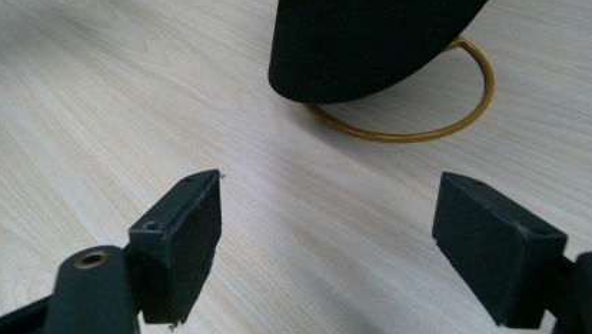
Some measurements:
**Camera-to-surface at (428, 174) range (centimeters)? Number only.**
19.3

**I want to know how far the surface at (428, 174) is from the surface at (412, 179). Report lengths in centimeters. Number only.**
1.1

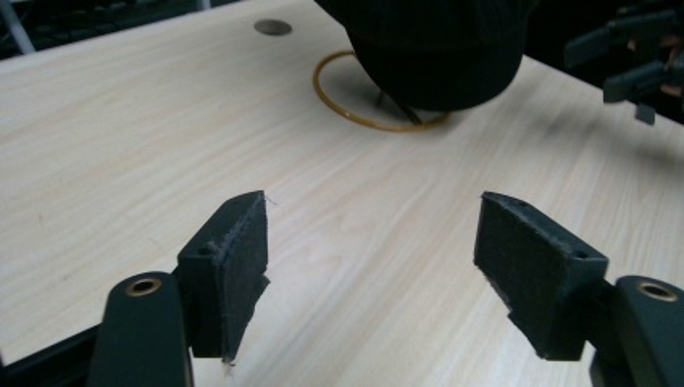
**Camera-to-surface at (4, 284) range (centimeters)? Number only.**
19.9

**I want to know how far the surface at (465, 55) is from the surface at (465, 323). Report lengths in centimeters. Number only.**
21.1

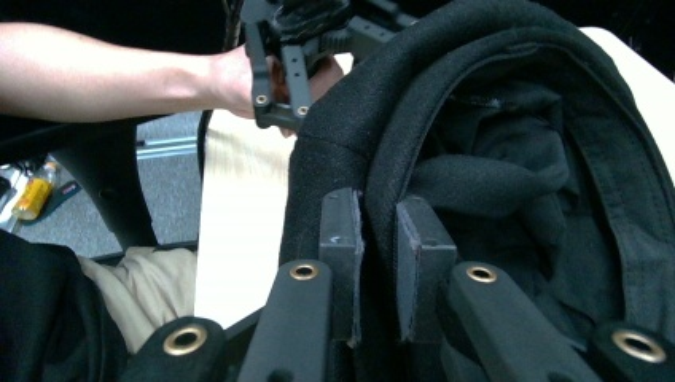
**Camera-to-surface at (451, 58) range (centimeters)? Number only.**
9.9

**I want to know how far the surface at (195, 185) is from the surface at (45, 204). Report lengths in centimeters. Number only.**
58.4

